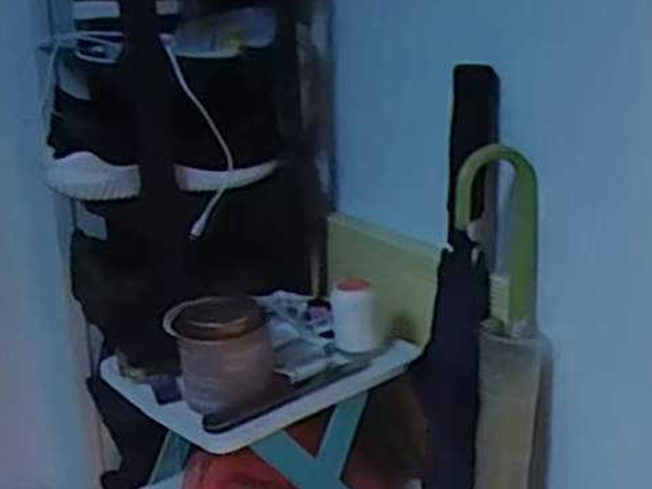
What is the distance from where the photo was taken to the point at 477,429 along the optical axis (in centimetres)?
84.5

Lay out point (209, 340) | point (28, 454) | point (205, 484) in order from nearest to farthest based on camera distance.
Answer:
point (209, 340) → point (205, 484) → point (28, 454)

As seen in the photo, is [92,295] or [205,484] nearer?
[205,484]

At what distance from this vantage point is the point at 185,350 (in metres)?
0.84

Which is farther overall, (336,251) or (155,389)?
(336,251)

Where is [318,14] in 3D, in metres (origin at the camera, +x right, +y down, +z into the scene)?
(-0.008, -0.262, 1.027)

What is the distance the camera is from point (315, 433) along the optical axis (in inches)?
33.03

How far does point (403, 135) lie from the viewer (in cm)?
106.2

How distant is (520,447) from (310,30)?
1.677ft

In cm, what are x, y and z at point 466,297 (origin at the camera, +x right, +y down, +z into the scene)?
(13.4, 5.0, 86.4)

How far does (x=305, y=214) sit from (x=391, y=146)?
0.439 feet

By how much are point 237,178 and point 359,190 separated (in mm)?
173

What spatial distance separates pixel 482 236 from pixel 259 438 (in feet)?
0.92

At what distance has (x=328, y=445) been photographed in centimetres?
84.8

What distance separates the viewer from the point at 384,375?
2.901 feet

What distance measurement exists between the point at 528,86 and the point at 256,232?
0.35 m

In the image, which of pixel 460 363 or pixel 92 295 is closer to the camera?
pixel 460 363

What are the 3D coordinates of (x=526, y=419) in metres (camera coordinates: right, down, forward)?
(0.181, 0.159, 0.826)

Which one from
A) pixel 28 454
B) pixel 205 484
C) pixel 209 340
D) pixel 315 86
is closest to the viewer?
pixel 209 340

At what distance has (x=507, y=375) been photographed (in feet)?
2.68

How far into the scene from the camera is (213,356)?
0.83 meters

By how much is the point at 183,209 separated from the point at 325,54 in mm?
248

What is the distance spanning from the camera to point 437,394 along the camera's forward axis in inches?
34.72
